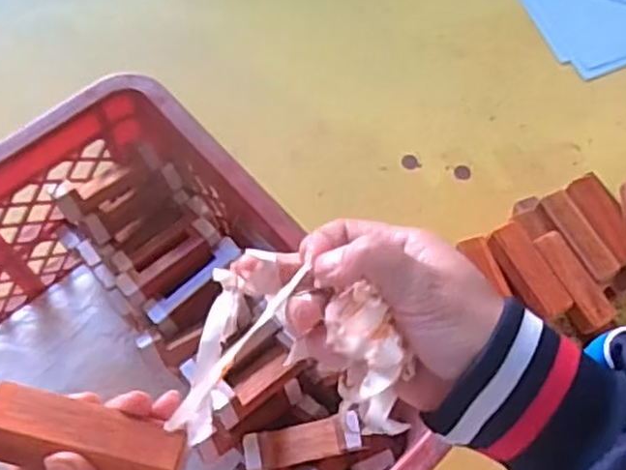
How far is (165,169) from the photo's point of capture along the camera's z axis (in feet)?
1.720

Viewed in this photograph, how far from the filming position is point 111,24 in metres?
0.730

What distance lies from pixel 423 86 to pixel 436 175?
0.331 feet

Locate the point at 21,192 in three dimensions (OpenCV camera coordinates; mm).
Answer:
(-201, -29, 486)

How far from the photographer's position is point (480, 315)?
0.920 feet

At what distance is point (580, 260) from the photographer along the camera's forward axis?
53.6cm

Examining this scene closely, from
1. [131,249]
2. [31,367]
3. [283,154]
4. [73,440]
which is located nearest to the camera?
[73,440]

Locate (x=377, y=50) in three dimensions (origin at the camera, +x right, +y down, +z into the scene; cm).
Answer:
(6.6, -18.7, 72.0)

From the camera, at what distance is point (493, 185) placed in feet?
2.157

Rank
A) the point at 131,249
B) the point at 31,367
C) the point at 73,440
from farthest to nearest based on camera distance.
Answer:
the point at 31,367 > the point at 131,249 > the point at 73,440

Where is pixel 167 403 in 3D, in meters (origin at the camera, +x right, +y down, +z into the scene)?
(-0.060, 0.070, 0.291)

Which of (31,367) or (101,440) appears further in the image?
(31,367)

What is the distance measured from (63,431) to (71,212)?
25.3 centimetres

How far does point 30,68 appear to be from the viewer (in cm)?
67.9

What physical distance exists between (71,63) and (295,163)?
0.806 feet

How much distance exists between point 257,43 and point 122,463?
0.542 meters

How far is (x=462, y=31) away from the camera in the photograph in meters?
0.729

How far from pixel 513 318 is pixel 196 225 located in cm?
27.6

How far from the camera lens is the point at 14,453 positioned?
0.897 ft

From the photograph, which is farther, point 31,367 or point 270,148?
point 270,148

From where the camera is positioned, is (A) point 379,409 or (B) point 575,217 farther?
(B) point 575,217

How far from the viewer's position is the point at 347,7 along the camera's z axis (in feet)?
2.437

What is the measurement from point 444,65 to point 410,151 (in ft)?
0.357
